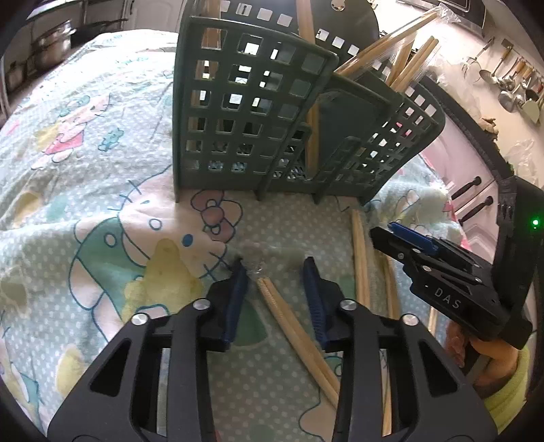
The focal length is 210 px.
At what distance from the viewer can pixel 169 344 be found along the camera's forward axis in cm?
6.4

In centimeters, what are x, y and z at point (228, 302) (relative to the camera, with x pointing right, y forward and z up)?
(-1.8, 8.3, -3.6)

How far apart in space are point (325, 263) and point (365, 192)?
89 millimetres

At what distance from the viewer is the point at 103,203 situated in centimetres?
10.1

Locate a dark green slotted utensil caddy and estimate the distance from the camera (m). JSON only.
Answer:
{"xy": [252, 112], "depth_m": 0.091}

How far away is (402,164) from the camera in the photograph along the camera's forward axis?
14.9 centimetres

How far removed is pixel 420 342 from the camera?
0.166 ft

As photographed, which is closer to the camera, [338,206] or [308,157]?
[308,157]

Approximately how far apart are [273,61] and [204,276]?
0.109 meters

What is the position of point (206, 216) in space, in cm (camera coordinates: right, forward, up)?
(-4.0, 12.5, 0.0)

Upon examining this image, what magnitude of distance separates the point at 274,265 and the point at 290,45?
0.115m

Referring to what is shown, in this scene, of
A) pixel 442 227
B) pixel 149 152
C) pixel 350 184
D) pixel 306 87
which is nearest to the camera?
pixel 306 87

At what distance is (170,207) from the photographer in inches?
4.62

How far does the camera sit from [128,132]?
0.134 m

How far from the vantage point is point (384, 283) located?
146 mm

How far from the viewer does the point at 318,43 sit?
11.2 cm

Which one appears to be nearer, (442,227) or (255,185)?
(255,185)

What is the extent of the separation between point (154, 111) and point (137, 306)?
16.7 cm
